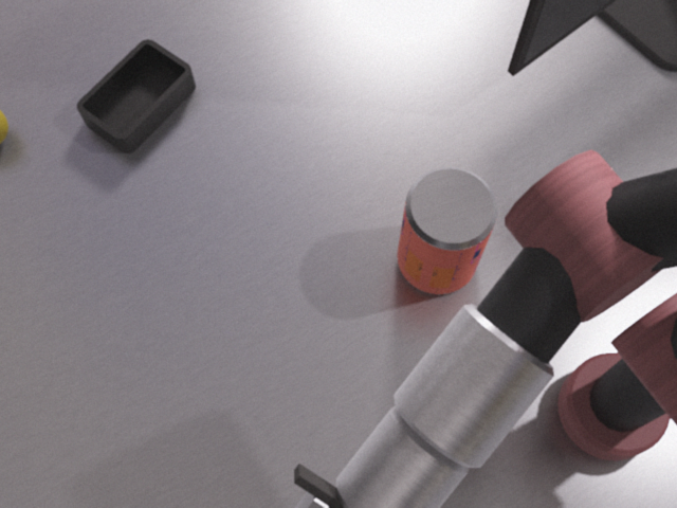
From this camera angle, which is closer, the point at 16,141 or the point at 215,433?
the point at 215,433

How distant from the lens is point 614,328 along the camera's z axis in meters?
0.712

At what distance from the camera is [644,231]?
40.1cm

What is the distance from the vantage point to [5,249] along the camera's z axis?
0.744m

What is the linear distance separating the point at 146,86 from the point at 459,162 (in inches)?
12.75

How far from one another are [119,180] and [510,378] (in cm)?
48.1

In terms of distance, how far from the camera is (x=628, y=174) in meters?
0.772

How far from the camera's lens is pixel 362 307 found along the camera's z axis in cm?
72.0

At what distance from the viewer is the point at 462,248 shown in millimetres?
627

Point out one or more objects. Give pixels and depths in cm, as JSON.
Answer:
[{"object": "tray", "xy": [136, 95], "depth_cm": 80.6}, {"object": "can", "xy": [445, 229], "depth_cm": 62.9}]

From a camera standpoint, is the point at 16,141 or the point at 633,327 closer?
the point at 633,327

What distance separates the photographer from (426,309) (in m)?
0.719

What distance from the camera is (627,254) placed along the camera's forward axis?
40.5 centimetres

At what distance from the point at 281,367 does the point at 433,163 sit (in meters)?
0.247

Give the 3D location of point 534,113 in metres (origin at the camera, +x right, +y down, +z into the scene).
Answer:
(0.196, -0.140, 0.799)

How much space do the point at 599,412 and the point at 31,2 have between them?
0.700 metres

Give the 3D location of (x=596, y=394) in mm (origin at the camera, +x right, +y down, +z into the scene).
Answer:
(205, 112, 636)
